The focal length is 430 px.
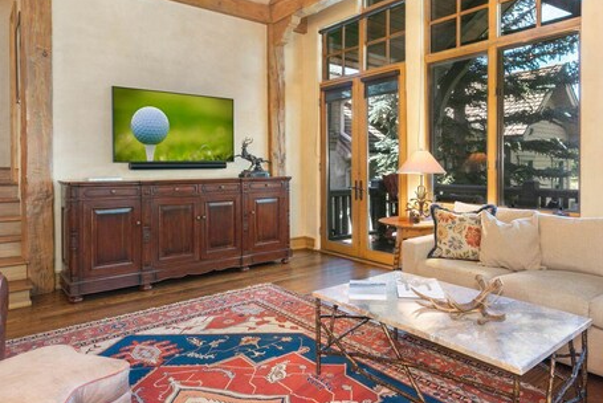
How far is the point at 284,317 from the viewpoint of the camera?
3.43 meters

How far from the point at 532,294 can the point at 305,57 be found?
4616 mm

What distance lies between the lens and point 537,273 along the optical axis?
9.20 ft

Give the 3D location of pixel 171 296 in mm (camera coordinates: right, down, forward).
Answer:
(-1198, 870, 4130)

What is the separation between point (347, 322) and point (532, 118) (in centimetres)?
238

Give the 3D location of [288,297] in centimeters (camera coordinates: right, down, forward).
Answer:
(-11, 86, 394)

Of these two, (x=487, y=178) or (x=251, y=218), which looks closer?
(x=487, y=178)

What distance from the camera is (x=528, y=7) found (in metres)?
3.57

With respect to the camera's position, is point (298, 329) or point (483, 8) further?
point (483, 8)

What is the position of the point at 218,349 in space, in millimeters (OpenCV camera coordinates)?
(-534, 951, 2888)

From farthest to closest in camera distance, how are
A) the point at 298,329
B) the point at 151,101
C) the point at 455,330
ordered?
the point at 151,101 > the point at 298,329 > the point at 455,330

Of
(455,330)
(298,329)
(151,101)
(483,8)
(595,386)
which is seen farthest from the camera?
(151,101)

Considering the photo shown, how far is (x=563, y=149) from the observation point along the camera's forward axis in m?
3.41

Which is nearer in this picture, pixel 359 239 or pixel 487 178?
pixel 487 178

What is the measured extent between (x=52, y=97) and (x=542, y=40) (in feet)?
15.1

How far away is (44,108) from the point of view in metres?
4.20

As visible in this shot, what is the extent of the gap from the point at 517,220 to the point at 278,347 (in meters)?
1.95

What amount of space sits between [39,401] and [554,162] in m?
3.76

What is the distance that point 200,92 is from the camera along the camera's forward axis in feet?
17.1

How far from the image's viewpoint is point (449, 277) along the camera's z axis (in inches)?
123

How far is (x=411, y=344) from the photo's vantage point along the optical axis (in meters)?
2.87

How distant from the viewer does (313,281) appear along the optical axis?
448 centimetres

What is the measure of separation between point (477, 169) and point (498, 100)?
690 mm
